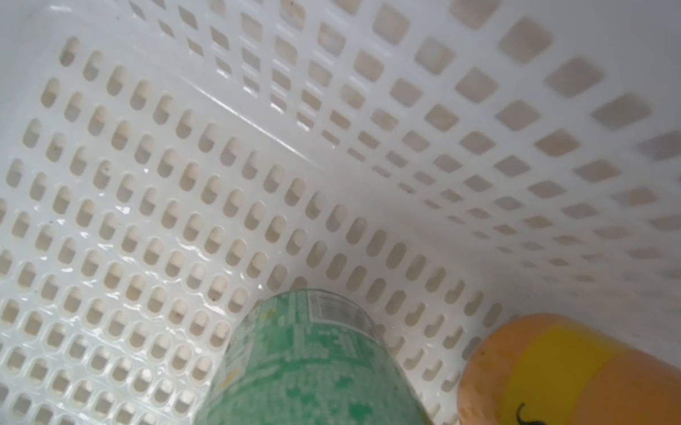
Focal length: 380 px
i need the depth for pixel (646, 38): By my estimate, pixel (646, 38) is 63 mm from the camera.
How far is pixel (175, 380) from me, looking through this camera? The estimated depth of pixel (175, 380) from the camera is 149 mm.
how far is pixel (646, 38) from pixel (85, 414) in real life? The segment joining pixel (85, 414) and pixel (646, 38) has a length of 202 mm.
